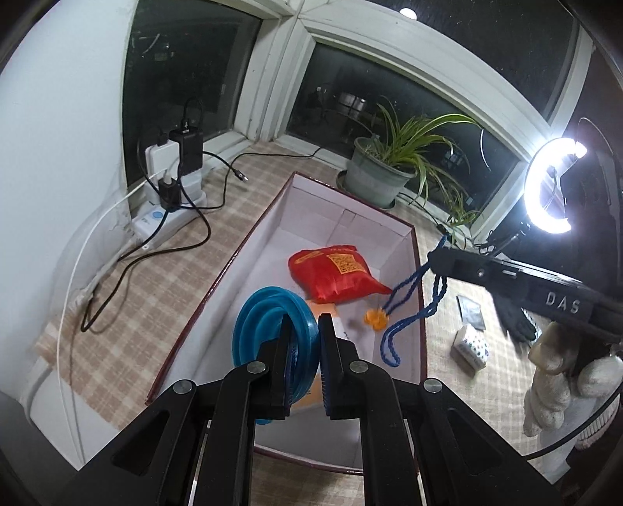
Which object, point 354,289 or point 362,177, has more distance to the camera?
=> point 362,177
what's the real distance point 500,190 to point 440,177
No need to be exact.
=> approximately 22 cm
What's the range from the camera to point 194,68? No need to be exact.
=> approximately 27 cm
